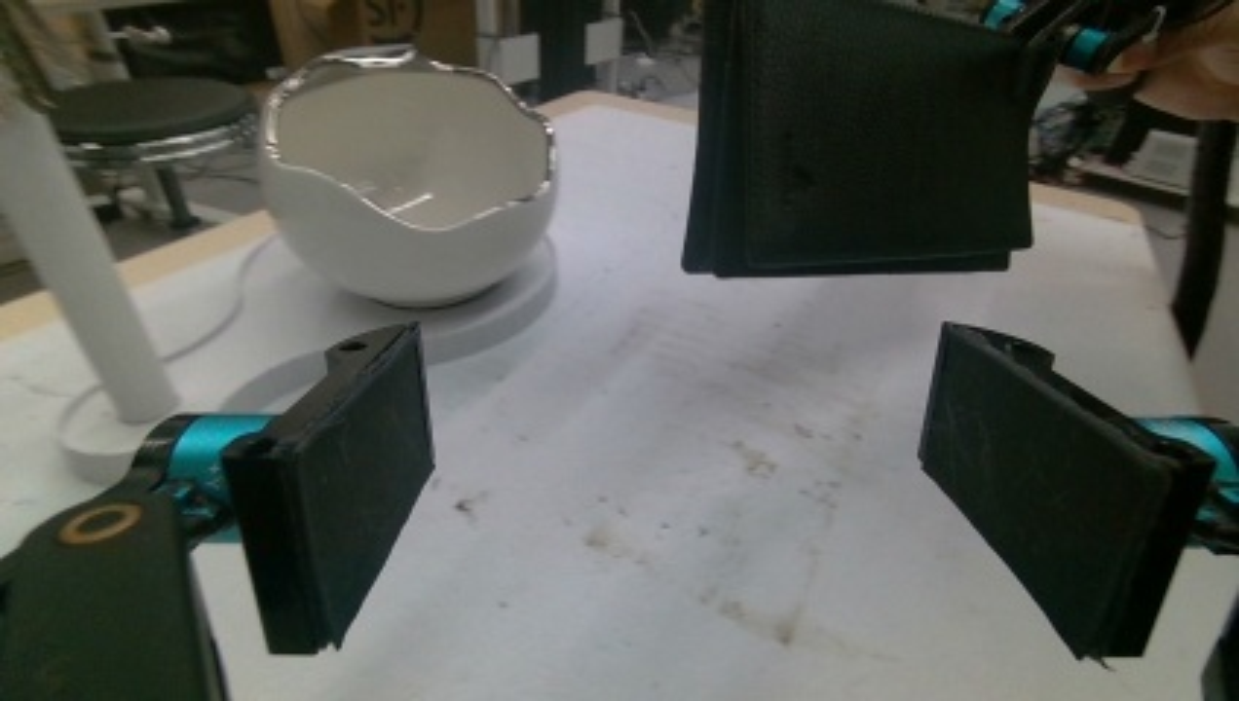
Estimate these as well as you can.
**Question:** Estimate the bowl's real width, not how big it looks in the image. Tell me briefly.
**Answer:** I'd estimate 12.6 cm.

